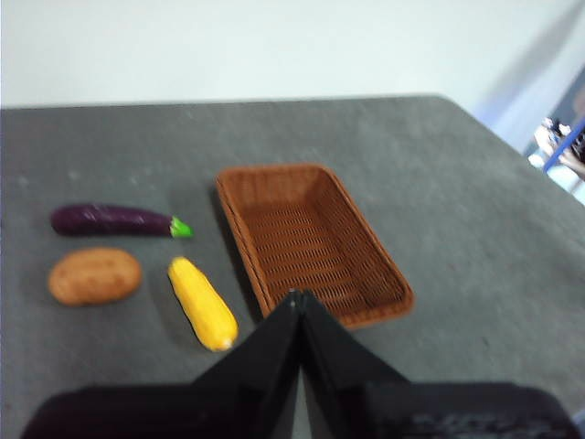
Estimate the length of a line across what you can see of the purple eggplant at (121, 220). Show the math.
Physical span: about 3.5 cm
Edge pixels: (121, 233), (122, 206)
Span in the image = sqrt((122 - 121)^2 + (233 - 206)^2) = 27 px
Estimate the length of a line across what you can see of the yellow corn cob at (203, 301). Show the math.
Physical span: about 4.0 cm
Edge pixels: (185, 311), (217, 294)
Span in the image = sqrt((217 - 185)^2 + (311 - 294)^2) = 36 px
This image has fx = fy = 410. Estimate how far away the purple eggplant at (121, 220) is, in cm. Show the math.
Distance from the camera = focal length * physical span / span in the image = 410 * 3.5 / 27 = 53.1 cm
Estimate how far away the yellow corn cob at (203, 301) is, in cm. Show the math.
Distance from the camera = focal length * physical span / span in the image = 410 * 4.0 / 36 = 45.6 cm
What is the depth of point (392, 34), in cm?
92.6
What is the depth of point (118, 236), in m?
0.552
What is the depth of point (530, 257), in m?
0.718
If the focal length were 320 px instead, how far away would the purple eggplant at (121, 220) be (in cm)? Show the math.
Distance from the camera = focal length * physical span / span in the image = 320 * 3.5 / 27 = 41.5 cm
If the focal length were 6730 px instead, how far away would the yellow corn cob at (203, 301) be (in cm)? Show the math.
Distance from the camera = focal length * physical span / span in the image = 6730 * 4.0 / 36 = 747.8 cm
